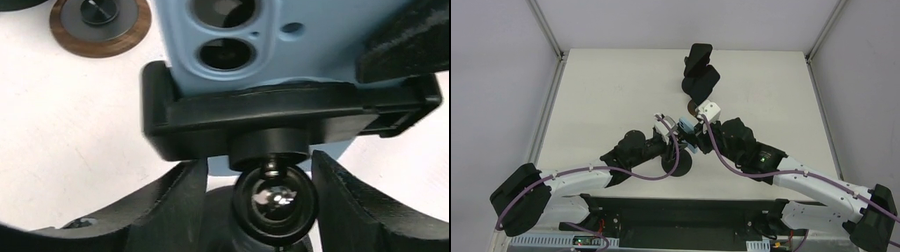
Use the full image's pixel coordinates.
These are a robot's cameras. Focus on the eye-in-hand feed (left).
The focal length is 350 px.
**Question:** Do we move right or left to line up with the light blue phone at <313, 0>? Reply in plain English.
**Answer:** In this image, the light blue phone at <313, 0> sits on the gripper's right.

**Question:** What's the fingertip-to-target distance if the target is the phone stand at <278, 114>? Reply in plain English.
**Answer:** Distance from the fingertips to the phone stand at <278, 114>: 0.056 meters.

